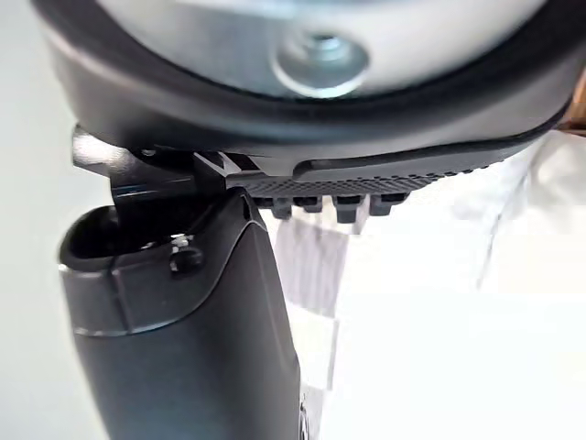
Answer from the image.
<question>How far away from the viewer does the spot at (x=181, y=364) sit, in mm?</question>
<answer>57 millimeters</answer>
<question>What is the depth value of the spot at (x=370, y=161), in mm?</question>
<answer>66 millimeters</answer>
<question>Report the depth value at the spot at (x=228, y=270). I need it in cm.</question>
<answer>6.2 centimeters</answer>
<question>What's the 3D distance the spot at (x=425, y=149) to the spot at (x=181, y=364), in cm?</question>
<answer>6.9 centimeters</answer>
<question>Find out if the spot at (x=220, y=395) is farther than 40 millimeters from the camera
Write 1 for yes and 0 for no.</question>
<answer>1</answer>
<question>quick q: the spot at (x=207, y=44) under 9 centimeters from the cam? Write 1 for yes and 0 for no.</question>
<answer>1</answer>
